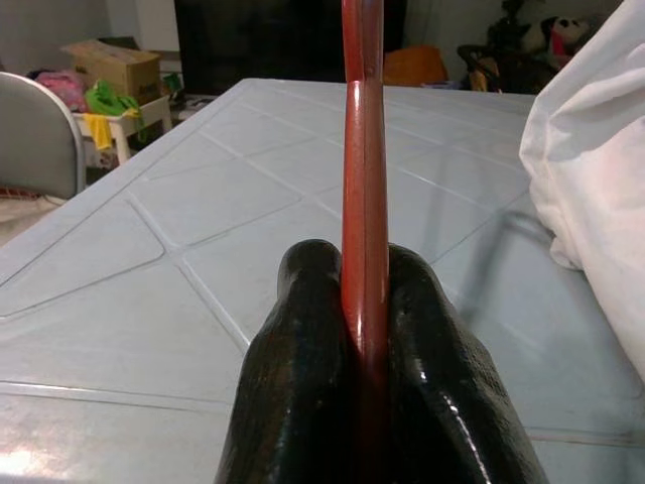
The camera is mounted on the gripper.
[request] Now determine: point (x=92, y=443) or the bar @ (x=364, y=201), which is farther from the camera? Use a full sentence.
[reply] From the camera's viewpoint, the farther of point (x=92, y=443) and the bar @ (x=364, y=201) is point (x=92, y=443).
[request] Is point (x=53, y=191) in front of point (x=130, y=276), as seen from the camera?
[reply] No.
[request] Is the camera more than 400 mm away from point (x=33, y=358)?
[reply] No.
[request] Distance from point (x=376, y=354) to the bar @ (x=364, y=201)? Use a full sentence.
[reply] Point (x=376, y=354) lies at a distance from the bar @ (x=364, y=201) of about 27 mm.
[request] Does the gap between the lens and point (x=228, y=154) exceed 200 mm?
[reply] Yes.
